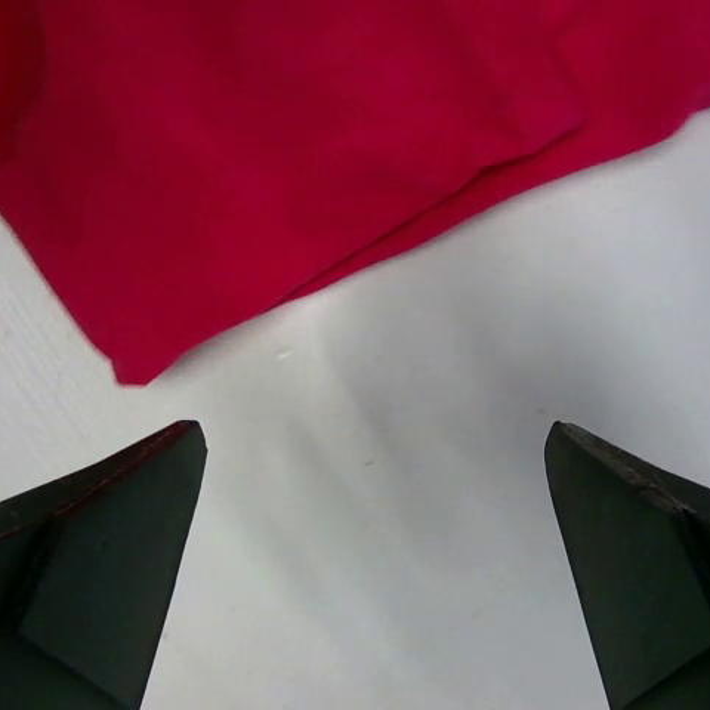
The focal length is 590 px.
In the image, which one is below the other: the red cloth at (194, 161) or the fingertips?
the fingertips
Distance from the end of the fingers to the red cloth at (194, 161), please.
~113 mm
